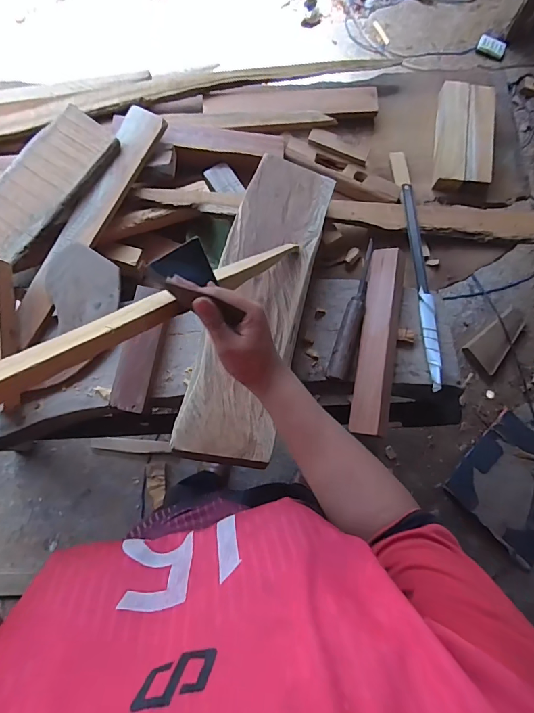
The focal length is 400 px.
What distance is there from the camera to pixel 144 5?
1720 millimetres

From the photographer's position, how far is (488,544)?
4.122 feet

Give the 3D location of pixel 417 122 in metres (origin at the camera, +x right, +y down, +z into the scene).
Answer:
(0.285, -0.442, 0.756)

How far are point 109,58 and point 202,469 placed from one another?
5.927 feet

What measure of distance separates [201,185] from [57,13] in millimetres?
1725

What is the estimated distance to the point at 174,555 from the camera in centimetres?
27.7

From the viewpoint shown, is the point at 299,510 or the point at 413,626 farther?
the point at 299,510

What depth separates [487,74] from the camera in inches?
30.61

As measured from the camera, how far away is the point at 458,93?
73.9 centimetres

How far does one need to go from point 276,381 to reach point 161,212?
0.424 meters

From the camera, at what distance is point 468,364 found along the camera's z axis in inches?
55.11

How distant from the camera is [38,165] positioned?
0.626 metres

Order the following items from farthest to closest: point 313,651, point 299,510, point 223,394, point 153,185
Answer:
point 153,185, point 223,394, point 299,510, point 313,651

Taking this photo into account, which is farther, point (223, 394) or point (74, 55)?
point (74, 55)

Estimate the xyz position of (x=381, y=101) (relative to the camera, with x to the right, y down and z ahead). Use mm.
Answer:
(217, -481, 755)

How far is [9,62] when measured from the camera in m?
1.770

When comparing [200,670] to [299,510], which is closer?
[200,670]

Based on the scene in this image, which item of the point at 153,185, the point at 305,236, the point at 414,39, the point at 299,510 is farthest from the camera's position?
the point at 414,39

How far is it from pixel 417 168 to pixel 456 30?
1.378m

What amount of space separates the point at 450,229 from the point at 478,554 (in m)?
1.069

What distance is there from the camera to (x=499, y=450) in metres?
1.356

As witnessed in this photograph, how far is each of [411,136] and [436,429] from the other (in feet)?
3.130

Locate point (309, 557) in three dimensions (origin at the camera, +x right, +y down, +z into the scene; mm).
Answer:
(26, 123, 245)
